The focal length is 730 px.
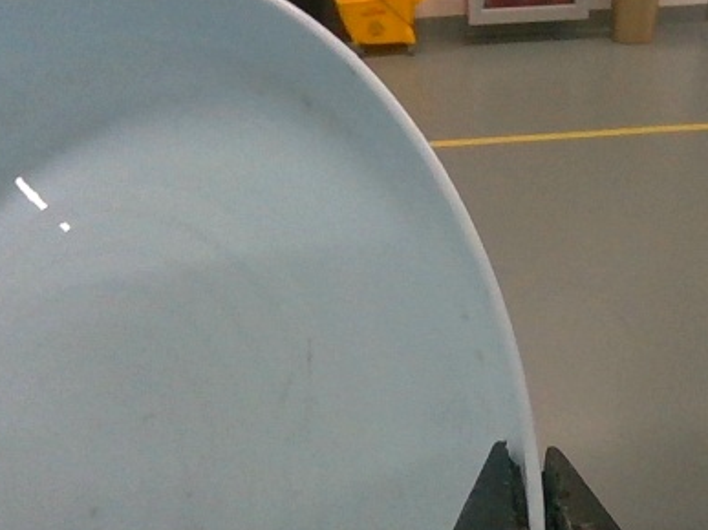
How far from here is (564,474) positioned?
0.084 meters

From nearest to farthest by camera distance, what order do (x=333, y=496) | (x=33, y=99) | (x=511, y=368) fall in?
1. (x=511, y=368)
2. (x=333, y=496)
3. (x=33, y=99)

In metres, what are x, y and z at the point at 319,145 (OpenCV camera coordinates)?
(-0.005, -0.019, 0.123)

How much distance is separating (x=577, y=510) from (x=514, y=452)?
1.1 centimetres

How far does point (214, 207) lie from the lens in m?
0.136

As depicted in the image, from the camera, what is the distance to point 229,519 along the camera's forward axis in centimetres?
12.6

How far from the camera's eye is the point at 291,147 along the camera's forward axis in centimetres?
12.6

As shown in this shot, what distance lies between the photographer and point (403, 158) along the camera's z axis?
101 millimetres

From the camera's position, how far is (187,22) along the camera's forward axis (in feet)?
0.430

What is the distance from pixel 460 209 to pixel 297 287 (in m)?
0.041

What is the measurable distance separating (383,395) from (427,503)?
0.020m

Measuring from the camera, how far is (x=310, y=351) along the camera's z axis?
0.402 ft

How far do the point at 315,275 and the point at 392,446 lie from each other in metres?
0.031

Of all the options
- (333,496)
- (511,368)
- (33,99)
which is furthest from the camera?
(33,99)

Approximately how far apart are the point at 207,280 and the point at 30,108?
52 mm

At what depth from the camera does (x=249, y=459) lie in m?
0.125

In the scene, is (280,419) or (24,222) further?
(24,222)

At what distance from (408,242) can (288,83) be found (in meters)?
0.036

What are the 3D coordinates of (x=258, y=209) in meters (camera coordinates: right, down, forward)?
(-0.016, -0.009, 0.131)

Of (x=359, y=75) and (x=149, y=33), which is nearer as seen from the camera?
(x=359, y=75)

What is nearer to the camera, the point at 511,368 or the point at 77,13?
the point at 511,368

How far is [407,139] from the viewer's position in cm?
9.7

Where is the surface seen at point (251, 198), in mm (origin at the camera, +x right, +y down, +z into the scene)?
(-17, -11, 132)
